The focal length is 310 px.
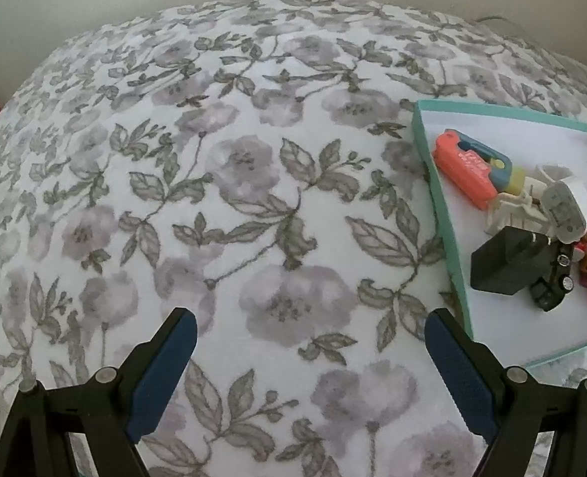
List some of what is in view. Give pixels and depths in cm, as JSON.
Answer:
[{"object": "orange toy", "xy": [463, 169], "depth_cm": 21.4}, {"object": "floral blanket", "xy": [220, 194], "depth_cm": 25.0}, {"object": "shallow teal-rimmed tray", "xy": [448, 229], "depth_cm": 19.7}, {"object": "black adapter", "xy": [508, 267], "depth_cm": 15.4}]

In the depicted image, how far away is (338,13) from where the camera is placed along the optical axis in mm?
375

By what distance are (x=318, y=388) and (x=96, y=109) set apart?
0.423m

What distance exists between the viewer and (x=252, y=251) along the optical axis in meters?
0.227

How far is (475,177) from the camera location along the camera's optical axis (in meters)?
0.209

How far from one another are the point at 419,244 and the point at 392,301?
50 mm

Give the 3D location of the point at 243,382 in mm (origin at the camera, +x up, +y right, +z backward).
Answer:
(-96, -34, -187)

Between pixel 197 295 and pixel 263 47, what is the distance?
12.49 inches

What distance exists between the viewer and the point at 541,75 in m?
0.299

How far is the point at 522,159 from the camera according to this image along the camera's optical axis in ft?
0.773

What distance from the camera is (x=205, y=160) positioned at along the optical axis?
0.268m

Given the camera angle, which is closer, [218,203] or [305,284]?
[305,284]

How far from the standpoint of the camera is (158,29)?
1.378 ft

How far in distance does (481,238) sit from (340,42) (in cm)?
29.4

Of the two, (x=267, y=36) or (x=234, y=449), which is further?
(x=267, y=36)

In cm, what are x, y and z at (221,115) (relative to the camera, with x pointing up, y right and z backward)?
(12.5, -7.5, -29.2)

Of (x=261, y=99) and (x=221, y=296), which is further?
(x=261, y=99)

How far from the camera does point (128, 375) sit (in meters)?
0.070
